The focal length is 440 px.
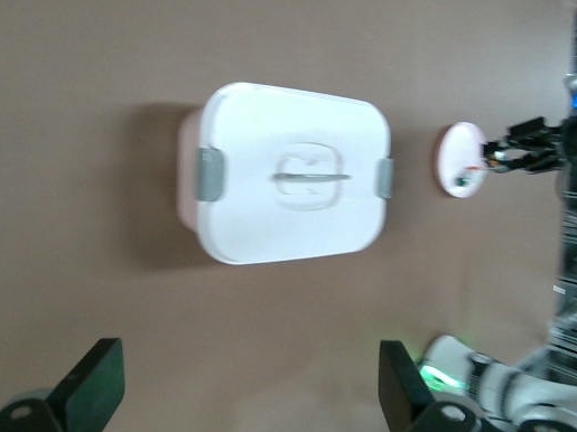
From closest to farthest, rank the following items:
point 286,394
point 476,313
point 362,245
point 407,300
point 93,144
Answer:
point 93,144
point 362,245
point 286,394
point 407,300
point 476,313

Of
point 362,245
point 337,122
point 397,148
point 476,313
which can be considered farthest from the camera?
point 476,313

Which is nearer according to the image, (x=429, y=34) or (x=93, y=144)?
(x=93, y=144)

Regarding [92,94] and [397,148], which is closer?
[92,94]

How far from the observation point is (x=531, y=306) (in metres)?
1.438

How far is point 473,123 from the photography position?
1.108m

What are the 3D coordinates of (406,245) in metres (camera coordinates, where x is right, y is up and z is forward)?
(0.273, -0.068, 1.018)

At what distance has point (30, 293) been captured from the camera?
574 millimetres

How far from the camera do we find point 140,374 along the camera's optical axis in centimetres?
68.0

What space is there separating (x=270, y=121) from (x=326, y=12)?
0.341m

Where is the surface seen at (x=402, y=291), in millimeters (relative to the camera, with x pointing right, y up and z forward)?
(268, -177, 1032)

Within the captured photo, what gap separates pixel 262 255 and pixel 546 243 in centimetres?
121.6

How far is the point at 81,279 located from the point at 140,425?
26.5 cm

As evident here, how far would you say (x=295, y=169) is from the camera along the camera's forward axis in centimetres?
61.3

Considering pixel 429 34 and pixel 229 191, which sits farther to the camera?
pixel 429 34

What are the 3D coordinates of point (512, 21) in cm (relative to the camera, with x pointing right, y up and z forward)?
(60.1, 52.2, 115.2)

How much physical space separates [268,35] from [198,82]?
0.511 ft

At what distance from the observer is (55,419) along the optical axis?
11.1cm

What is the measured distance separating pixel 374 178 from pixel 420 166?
349mm

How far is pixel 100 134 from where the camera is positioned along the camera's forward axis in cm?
59.5

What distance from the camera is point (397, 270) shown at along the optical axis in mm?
1011

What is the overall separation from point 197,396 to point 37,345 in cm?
28.0

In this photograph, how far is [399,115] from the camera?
944 millimetres
